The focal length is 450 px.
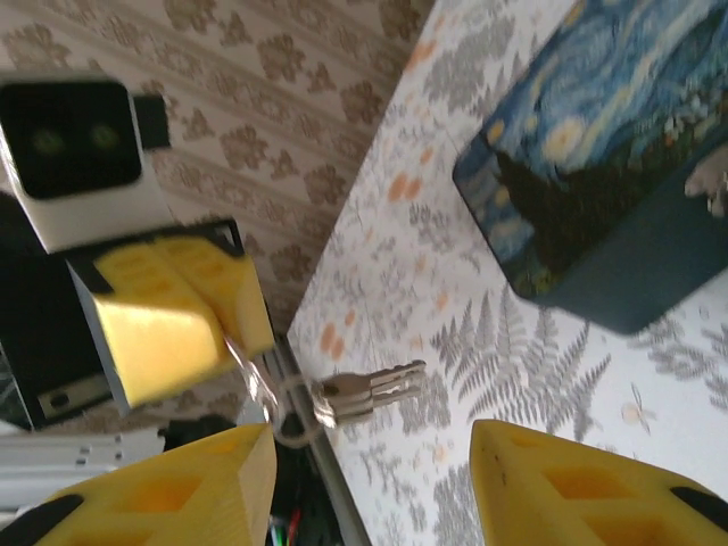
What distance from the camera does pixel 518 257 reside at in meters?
0.210

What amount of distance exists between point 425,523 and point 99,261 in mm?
273

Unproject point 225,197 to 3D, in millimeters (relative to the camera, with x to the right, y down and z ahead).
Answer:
(-216, -115, 676)

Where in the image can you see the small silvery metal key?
(370,393)

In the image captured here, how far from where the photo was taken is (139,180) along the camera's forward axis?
0.582 ft

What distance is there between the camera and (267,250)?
72.0 cm

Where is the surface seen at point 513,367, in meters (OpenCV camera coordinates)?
(0.095, 0.062, 0.287)

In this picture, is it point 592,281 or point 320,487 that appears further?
point 320,487

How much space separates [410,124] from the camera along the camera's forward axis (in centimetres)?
55.2

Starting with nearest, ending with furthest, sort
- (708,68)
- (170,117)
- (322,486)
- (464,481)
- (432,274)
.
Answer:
(708,68)
(464,481)
(432,274)
(322,486)
(170,117)

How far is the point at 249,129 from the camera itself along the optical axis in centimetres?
65.9

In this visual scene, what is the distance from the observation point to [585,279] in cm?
18.5

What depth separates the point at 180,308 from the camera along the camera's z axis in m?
0.123

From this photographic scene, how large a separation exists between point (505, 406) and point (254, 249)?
0.522 metres

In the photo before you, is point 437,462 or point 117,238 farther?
point 437,462

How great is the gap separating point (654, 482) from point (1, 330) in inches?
7.51

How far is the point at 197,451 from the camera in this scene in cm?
7.7

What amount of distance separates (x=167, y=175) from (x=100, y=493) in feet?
2.132
